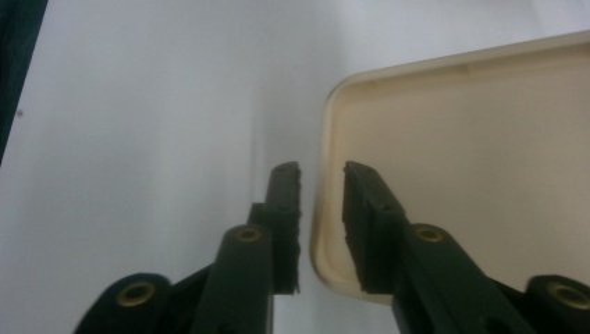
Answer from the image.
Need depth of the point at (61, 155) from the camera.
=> Its depth is about 15.0 cm.
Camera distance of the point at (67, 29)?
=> I'd estimate 16.6 cm.
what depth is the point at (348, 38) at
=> 21.7 cm.
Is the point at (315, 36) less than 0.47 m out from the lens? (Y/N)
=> Y.
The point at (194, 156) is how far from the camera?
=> Its depth is about 16.6 cm.
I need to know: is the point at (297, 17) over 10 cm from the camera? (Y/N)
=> Y.
